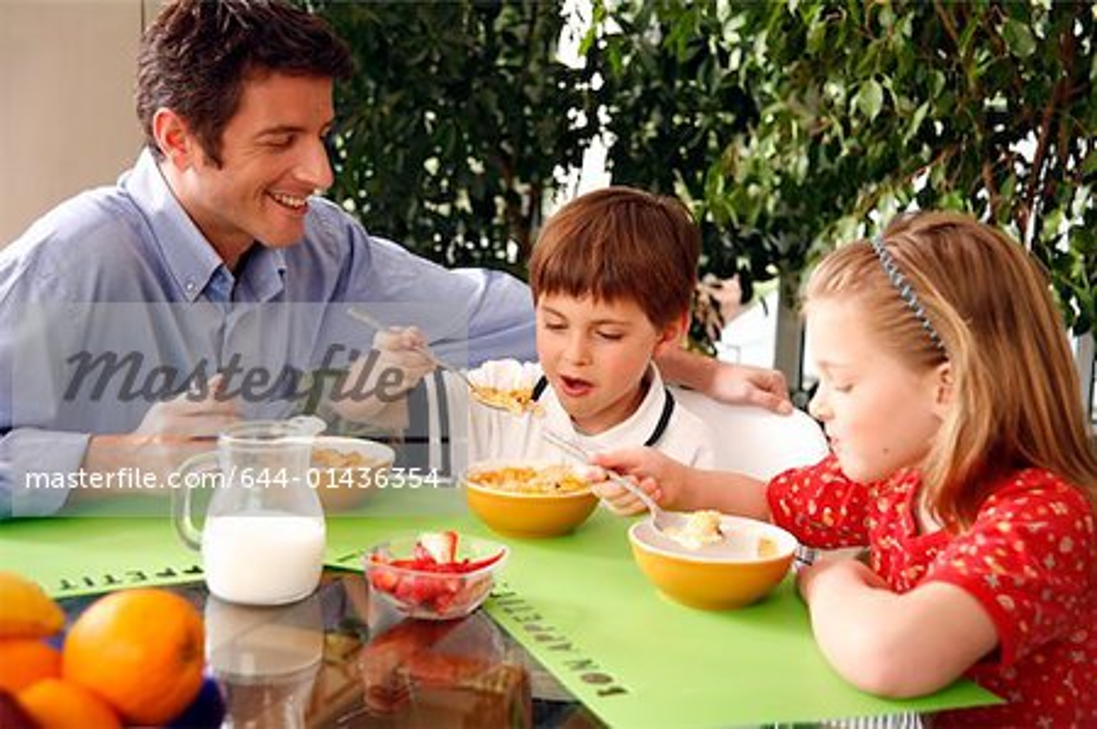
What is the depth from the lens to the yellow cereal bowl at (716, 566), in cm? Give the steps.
Edges: (632, 557), (797, 548)
Actual size across the view ≈ 14.0 cm
Apparent size = sqrt((797 - 632)^2 + (557 - 548)^2) = 165 px
Focal length ≈ 1250 px
Distance = focal length * actual size / apparent size = 1250 * 14.0 / 165 = 106.1 cm
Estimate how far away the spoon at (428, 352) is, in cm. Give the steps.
Edges: (348, 308), (474, 385)
Actual size across the view ≈ 18.8 cm
Apparent size = sqrt((474 - 348)^2 + (385 - 308)^2) = 148 px
Distance = focal length * actual size / apparent size = 1250 * 18.8 / 148 = 158.8 cm
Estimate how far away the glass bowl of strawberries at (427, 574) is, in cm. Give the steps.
Edges: (363, 558), (506, 558)
Actual size across the view ≈ 11.8 cm
Apparent size = 506 - 363 = 143 px
Distance = focal length * actual size / apparent size = 1250 * 11.8 / 143 = 103.1 cm
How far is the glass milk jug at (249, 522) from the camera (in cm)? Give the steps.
Edges: (249, 422), (249, 605)
Actual size across the view ≈ 15.5 cm
Apparent size = 605 - 422 = 183 px
Distance = focal length * actual size / apparent size = 1250 * 15.5 / 183 = 105.9 cm
